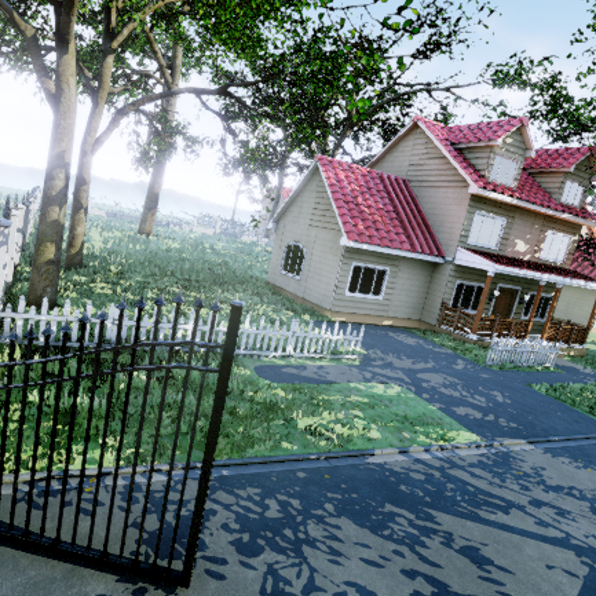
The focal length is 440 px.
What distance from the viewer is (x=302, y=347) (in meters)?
12.8

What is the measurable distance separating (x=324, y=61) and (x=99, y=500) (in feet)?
48.0

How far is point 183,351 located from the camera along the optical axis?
10729 mm

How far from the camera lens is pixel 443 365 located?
15278 mm

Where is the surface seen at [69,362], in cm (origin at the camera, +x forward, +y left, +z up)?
(828, 457, -130)

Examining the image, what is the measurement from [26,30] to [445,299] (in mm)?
17663

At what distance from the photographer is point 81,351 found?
3850mm

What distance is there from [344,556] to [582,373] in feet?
56.7

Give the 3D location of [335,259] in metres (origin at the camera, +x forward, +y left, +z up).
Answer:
(18.37, -1.42, 1.56)

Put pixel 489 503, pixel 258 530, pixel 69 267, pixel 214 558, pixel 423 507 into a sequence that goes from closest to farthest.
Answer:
pixel 214 558 < pixel 258 530 < pixel 423 507 < pixel 489 503 < pixel 69 267

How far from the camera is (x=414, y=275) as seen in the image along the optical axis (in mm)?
20140

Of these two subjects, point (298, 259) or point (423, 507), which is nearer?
point (423, 507)

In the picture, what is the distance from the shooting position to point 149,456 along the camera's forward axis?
20.9ft

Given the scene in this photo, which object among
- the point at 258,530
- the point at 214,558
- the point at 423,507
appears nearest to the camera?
the point at 214,558

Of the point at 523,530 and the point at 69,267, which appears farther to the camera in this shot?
the point at 69,267

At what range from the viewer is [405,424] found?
9761 millimetres

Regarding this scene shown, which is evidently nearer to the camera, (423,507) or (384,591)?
(384,591)

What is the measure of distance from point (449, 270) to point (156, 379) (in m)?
14.6

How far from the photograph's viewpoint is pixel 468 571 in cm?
569

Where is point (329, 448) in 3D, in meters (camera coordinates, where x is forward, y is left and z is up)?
(7.98, -0.52, -2.69)

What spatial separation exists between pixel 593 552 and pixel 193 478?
5.78 m

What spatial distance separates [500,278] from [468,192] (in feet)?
15.8

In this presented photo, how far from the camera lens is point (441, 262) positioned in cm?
2004
